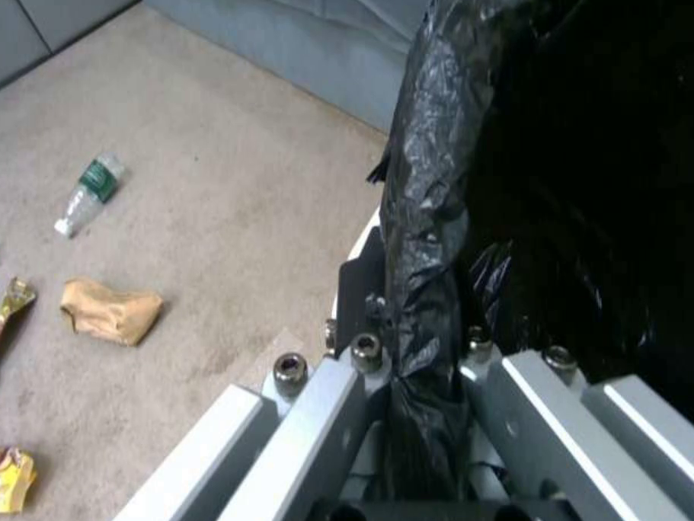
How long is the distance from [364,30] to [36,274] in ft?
2.540

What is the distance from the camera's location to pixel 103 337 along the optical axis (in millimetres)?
628

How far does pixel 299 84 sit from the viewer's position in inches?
36.68

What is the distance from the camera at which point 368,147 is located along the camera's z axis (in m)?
0.769

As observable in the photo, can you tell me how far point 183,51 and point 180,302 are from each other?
32.01 inches

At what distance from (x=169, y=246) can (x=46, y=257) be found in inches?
12.02

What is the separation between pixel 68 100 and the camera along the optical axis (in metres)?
1.183

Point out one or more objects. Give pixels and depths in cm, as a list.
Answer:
- brown paper bag (110, 311): 61.8 cm
- plastic bottle (87, 194): 82.5 cm

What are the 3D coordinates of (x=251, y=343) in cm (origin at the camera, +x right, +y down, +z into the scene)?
(-14.8, 9.7, 58.3)

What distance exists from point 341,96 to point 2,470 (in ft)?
2.445

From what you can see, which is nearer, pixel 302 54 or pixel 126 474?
pixel 126 474

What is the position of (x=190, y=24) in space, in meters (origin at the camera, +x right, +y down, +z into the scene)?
(-0.527, -0.599, 1.251)

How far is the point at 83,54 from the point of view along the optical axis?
1356 mm

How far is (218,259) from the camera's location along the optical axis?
699mm

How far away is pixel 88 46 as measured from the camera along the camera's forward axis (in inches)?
54.74

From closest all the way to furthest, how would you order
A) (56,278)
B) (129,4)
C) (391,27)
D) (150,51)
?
(391,27), (56,278), (150,51), (129,4)

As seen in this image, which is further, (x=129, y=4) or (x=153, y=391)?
(x=129, y=4)

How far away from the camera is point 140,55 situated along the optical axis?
1251mm
